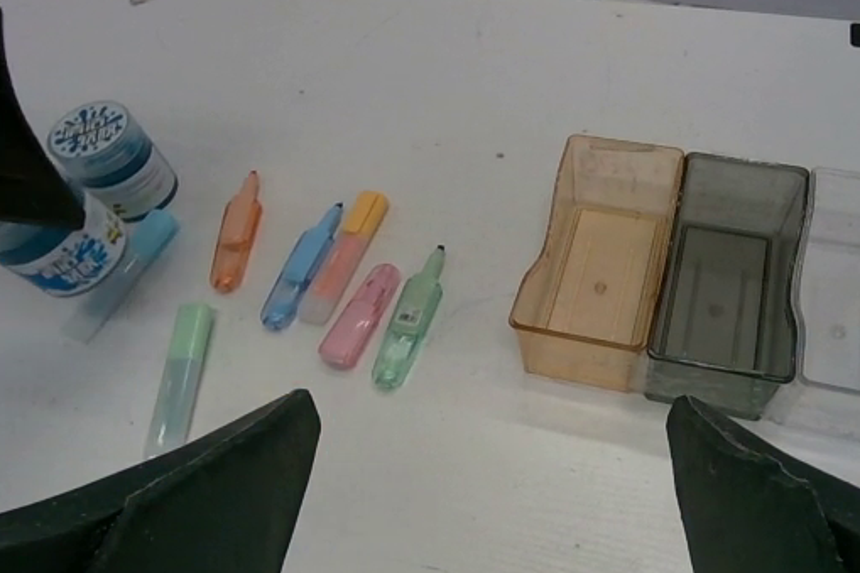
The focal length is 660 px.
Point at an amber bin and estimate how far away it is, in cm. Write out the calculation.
Position in the image: (580, 318)
Edge pixels: (566, 379), (623, 142)
Size in pixels = sqrt((623 - 566)^2 + (379 - 142)^2) = 244 px
Real size: about 16.7 cm
Depth = focal length * real size / size in pixels = 660 * 16.7 / 244 = 45.2 cm
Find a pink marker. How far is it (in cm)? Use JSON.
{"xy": [343, 343], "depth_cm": 45.5}
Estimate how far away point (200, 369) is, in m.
0.459
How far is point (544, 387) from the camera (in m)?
0.439
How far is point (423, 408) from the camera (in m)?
0.439
